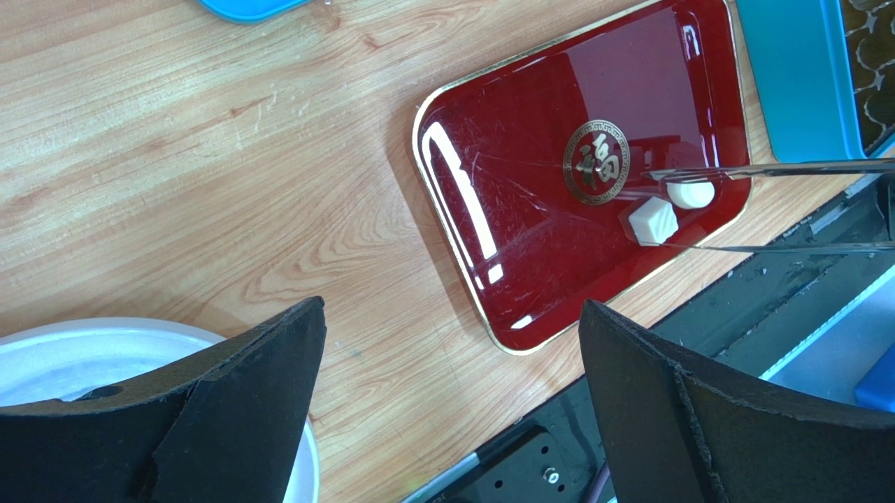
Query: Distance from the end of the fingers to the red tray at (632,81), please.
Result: ~9.1 in.
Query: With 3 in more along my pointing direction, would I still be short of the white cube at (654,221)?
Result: Yes.
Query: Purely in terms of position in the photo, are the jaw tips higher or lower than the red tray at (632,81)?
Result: Lower.
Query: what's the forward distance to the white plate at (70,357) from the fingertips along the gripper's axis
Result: ~0.3 in.
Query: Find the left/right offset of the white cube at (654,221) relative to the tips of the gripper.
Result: Right 5.3 in.
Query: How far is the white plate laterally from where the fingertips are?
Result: Left 6.5 in.
